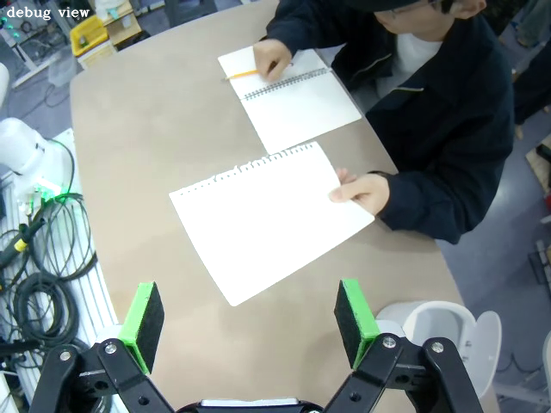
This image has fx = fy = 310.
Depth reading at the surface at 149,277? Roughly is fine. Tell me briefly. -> About 516 mm from the camera.
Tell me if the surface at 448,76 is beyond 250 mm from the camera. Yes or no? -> yes
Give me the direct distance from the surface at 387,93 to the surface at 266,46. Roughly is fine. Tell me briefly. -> Straight line: 279 mm.
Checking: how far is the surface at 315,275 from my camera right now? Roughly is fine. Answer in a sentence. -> Its depth is about 519 mm.
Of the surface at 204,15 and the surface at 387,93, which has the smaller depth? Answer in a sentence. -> The surface at 387,93 is closer to the camera.
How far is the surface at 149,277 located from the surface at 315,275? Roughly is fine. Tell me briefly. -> Best guess: 291 mm.
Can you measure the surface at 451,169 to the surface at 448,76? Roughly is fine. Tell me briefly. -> Estimated: 166 mm.
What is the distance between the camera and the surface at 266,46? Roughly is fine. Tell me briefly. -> Approximately 566 mm.
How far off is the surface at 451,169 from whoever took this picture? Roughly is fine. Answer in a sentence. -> It's roughly 496 mm from the lens.
